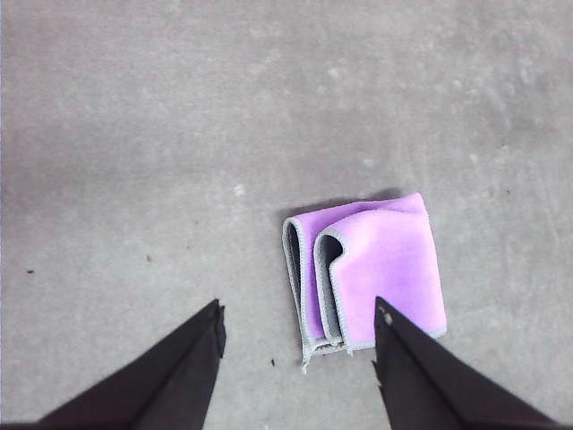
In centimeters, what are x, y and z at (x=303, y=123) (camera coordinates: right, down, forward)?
(0.4, -8.1, 36.2)

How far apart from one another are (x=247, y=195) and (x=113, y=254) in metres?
0.109

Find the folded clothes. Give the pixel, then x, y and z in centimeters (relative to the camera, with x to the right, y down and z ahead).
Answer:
[375,269], at (6.7, 4.7, 35.0)

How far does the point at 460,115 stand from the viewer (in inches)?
17.02

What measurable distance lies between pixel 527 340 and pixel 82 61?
479 mm

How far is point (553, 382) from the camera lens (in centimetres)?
42.7

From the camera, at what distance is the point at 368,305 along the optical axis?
34.3 centimetres

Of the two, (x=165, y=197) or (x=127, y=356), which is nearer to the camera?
(x=127, y=356)

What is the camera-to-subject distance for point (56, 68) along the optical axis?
29.5 cm

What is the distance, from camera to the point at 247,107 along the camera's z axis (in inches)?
13.60

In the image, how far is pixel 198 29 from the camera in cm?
33.9

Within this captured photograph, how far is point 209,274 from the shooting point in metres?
0.314

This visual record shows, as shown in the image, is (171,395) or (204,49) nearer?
(171,395)

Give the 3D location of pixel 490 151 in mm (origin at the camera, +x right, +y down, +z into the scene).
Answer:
(207, -67, 440)

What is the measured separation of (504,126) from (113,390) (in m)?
0.478

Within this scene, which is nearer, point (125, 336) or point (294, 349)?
point (125, 336)

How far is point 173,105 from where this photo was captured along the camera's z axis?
32.2 cm

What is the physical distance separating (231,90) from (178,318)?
0.617 ft
